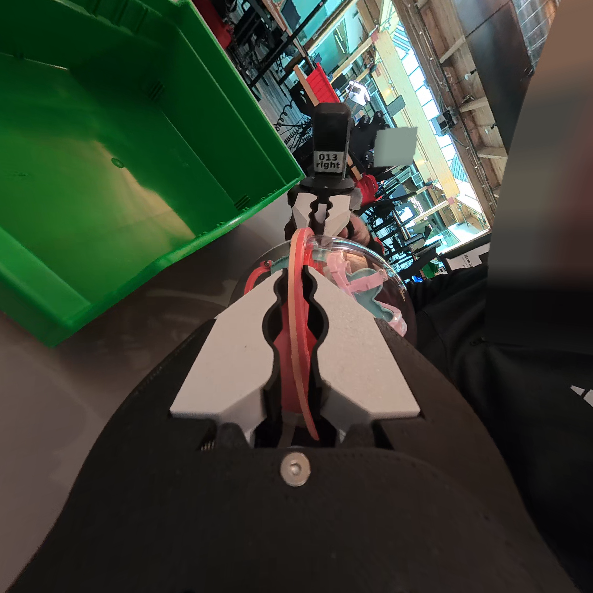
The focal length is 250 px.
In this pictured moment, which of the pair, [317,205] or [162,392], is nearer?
[162,392]

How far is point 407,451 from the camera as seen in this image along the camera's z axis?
0.182 feet

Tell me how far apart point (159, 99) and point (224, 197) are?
0.431 feet

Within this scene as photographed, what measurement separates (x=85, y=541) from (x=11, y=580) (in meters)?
0.12

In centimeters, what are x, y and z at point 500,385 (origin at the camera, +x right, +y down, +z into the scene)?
(22.6, 9.8, 27.5)

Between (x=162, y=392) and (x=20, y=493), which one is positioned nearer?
(x=162, y=392)

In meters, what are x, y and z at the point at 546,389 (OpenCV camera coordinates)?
(0.253, 0.094, 0.252)

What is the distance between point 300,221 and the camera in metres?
0.26

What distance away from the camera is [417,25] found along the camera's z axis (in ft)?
16.09

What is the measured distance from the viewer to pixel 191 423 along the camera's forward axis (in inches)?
2.41

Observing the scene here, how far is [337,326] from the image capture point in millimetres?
91

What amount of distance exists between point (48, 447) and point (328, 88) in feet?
6.50

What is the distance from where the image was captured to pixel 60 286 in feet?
0.36

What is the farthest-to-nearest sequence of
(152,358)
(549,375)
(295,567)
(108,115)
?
(549,375) > (108,115) > (152,358) > (295,567)

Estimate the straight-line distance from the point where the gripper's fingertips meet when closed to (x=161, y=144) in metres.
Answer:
0.26

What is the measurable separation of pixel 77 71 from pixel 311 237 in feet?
0.90

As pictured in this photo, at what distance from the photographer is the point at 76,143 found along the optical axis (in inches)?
7.84

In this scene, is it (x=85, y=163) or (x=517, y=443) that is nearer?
(x=85, y=163)

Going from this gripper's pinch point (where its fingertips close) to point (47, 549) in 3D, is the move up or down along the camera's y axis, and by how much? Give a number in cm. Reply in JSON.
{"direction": "down", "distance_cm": 5.9}

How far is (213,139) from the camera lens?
31.6 cm

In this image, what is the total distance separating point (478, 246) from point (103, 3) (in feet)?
2.88

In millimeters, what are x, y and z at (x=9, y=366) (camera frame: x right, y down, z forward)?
(-140, 34, 122)

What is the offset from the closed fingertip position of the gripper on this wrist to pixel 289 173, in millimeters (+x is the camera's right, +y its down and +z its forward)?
(-9, -144, 170)

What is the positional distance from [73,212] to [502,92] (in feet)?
15.41

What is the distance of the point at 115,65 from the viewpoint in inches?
9.92

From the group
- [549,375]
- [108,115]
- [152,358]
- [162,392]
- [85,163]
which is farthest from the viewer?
[549,375]

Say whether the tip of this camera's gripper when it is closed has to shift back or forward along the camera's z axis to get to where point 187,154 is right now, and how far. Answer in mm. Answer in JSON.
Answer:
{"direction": "forward", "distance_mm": 161}
